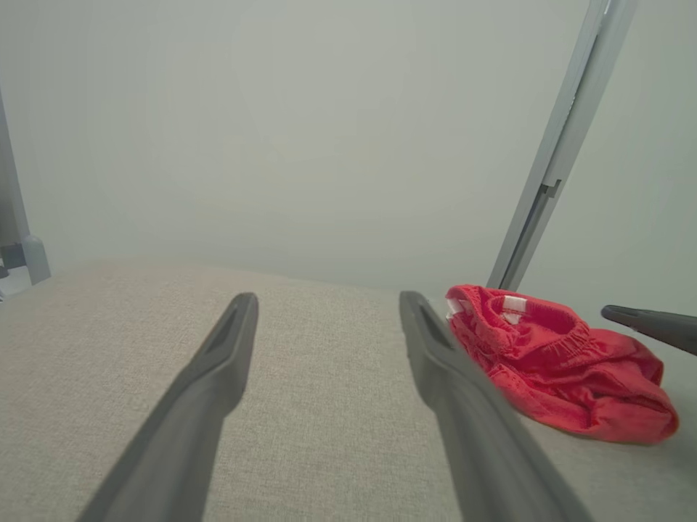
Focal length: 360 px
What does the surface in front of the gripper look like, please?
It is a plain, light beige-grey surface with a fabric-like texture.

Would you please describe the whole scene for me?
Two grey gripper fingers reach forward over a light, fabric-like surface. A crumpled cloth item lies on the right, with the tip of a dark object at the right edge near it. Behind them are plain pale panels and a grey metal post.

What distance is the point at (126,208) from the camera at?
678 millimetres.

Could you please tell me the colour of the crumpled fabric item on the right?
Bright red

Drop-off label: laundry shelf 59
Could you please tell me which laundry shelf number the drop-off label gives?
The drop-off label gives laundry shelf 59.

